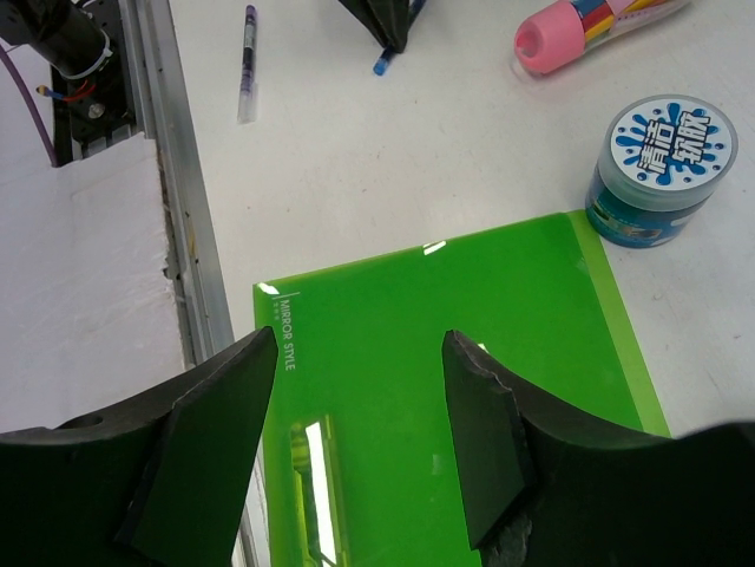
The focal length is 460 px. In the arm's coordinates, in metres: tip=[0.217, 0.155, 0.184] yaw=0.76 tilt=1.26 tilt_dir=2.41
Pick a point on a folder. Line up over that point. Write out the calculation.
Folder: at (401, 378)
Going straight down, the gripper lands at: (427, 404)
Error right in the picture ≈ -0.017 m
Error up in the picture ≈ 0.017 m
Picture right, in the arm's axes = (cos(yaw), sin(yaw)) = (cos(0.76), sin(0.76)) = (0.725, 0.689)
Picture up, in the arm's axes = (-sin(yaw), cos(yaw)) = (-0.689, 0.725)
Move = error right × picture right + error up × picture up = -0.017 × (0.725, 0.689) + 0.017 × (-0.689, 0.725) = (-0.024, 0.001) m
Target = tip + move = (0.217, 0.155) + (-0.024, 0.001) = (0.193, 0.156) m
Distance to move = √((-0.024)² + 0.001²) = 0.024 m
Lined up already (within 0.02 m)? 0.024 ≥ 0.02, so no
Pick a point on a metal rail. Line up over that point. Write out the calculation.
Metal rail: at (177, 177)
Going straight down, the gripper lands at: (427, 404)
Error right in the picture ≈ -0.233 m
Error up in the picture ≈ 0.215 m
Picture right, in the arm's axes = (cos(yaw), sin(yaw)) = (cos(0.76), sin(0.76)) = (0.725, 0.689)
Picture up, in the arm's axes = (-sin(yaw), cos(yaw)) = (-0.689, 0.725)
Move = error right × picture right + error up × picture up = -0.233 × (0.725, 0.689) + 0.215 × (-0.689, 0.725) = (-0.317, -0.005) m
Target = tip + move = (0.217, 0.155) + (-0.317, -0.005) = (-0.100, 0.150) m
Distance to move = √((-0.317)² + (-0.005)²) = 0.317 m
Lined up already (within 0.02 m)? 0.317 ≥ 0.02, so no
